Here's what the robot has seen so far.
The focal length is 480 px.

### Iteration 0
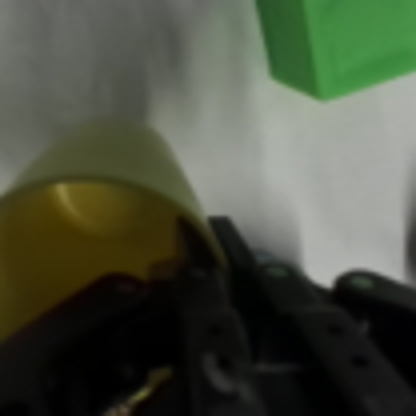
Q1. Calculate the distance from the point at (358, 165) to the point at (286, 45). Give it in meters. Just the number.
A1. 0.091

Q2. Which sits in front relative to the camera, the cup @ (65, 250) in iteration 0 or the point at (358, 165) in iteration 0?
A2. cup @ (65, 250) in iteration 0

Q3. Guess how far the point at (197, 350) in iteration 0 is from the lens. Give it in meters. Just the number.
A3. 0.087


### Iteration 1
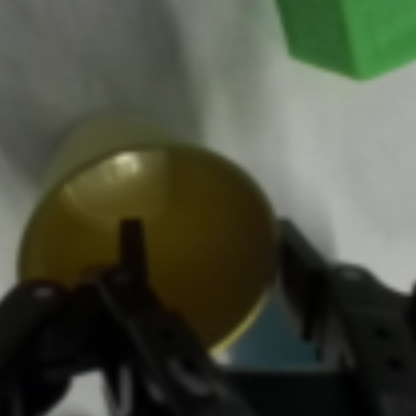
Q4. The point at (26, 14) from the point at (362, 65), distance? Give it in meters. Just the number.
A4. 0.122

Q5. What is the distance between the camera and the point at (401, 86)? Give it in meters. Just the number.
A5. 0.230

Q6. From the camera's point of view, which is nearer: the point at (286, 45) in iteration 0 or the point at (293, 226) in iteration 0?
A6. point at (286, 45) in iteration 0

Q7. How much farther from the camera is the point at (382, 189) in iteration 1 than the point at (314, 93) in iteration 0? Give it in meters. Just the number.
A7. 0.044

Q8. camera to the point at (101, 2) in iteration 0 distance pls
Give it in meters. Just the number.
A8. 0.211

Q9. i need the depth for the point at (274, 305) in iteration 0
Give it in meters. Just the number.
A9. 0.108

